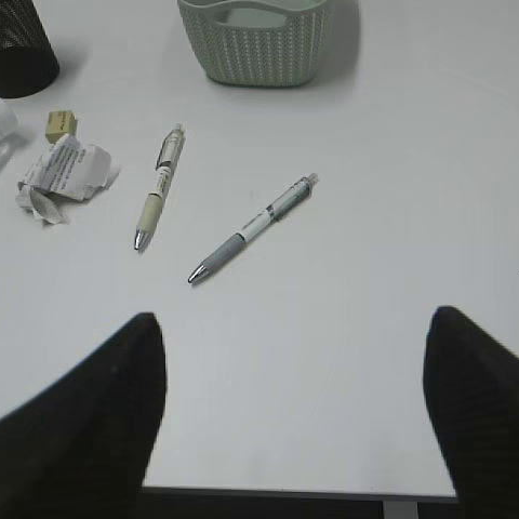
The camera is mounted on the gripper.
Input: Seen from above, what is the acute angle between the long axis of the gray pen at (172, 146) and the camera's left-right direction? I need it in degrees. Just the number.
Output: 82
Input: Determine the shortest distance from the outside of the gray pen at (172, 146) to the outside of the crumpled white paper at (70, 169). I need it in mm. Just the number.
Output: 35
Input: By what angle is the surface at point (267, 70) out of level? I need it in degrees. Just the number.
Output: 80
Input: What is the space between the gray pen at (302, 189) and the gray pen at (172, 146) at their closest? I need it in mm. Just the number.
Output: 48
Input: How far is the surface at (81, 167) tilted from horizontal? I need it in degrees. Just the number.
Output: 52
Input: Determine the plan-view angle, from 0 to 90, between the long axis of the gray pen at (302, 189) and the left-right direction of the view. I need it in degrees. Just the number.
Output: 46
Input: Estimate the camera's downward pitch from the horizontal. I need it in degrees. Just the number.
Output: 54
